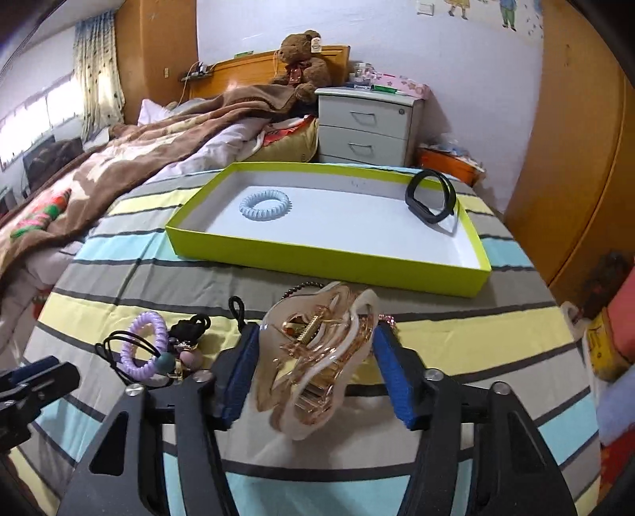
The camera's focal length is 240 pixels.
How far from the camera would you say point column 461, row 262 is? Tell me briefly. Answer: It's roughly 8 inches from the lens.
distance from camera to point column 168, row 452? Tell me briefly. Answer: It's roughly 4 inches from the lens.
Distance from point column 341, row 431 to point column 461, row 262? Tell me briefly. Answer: 7 inches
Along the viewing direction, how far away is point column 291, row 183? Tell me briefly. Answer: Its depth is about 12 inches.
